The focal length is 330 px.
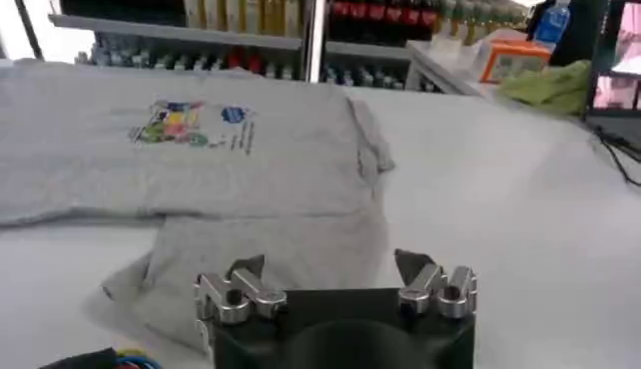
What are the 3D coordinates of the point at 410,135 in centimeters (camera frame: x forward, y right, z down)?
(50.1, 12.9, -8.3)

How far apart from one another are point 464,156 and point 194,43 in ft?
4.61

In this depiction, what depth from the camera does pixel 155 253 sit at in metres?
0.26

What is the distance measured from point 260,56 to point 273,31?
7.96 inches

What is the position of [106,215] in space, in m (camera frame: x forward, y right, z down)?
(0.289, -0.192, 0.022)

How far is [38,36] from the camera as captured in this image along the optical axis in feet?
3.85

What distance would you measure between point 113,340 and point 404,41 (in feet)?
4.66

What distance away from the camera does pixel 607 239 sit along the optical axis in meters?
0.35

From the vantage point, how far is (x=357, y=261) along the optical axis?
0.922ft

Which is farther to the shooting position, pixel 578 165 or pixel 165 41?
pixel 165 41

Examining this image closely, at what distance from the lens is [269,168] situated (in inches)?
14.96

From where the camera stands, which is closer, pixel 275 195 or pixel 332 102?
pixel 275 195

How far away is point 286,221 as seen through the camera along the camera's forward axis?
1.021ft

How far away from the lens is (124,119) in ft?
1.43

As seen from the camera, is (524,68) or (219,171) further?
(524,68)

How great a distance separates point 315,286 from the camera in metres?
0.26

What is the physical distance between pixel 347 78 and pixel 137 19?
2.708ft
